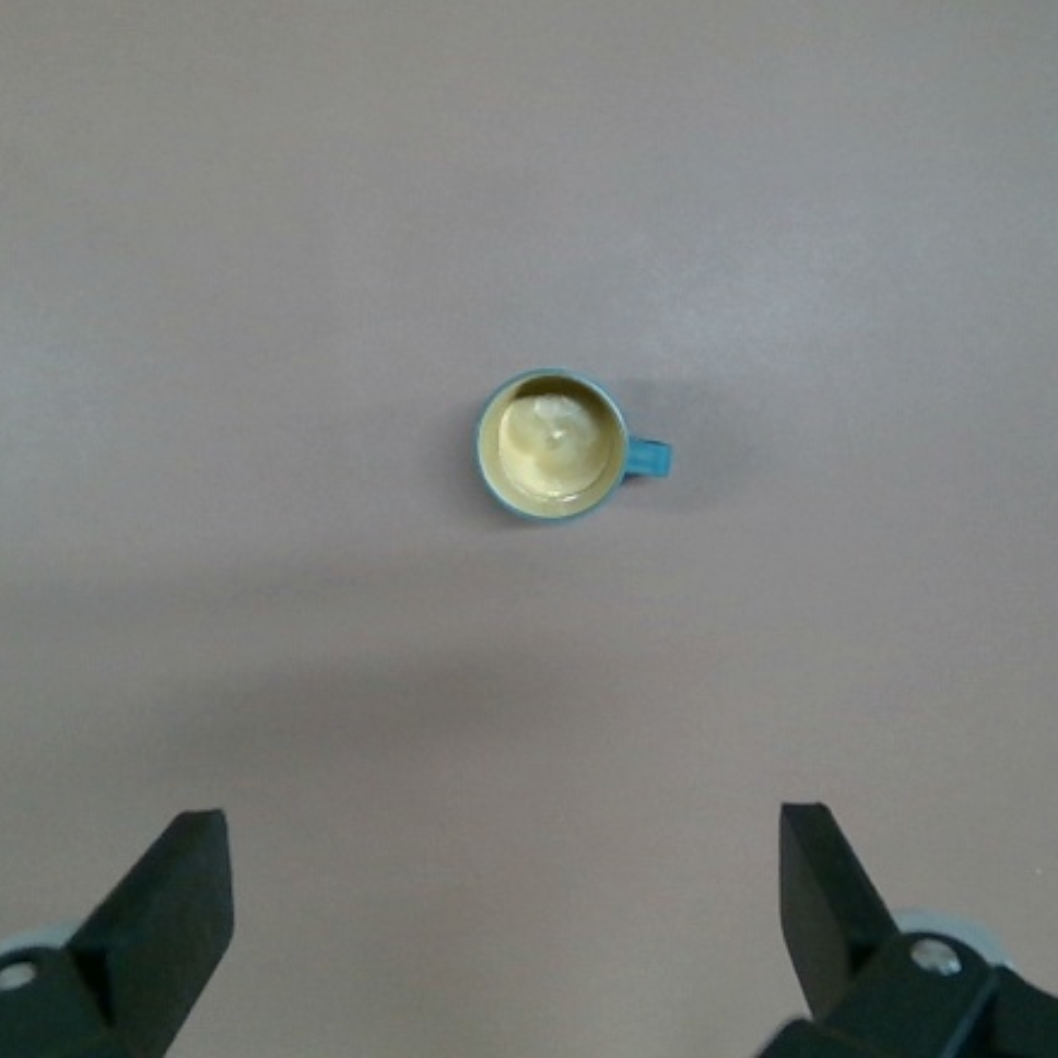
Find the distance between the cup and the camera. (Unit: inches) Format: JSON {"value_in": 22.5}
Can you estimate how wide the cup actually is (inches)? Format: JSON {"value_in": 3.6}
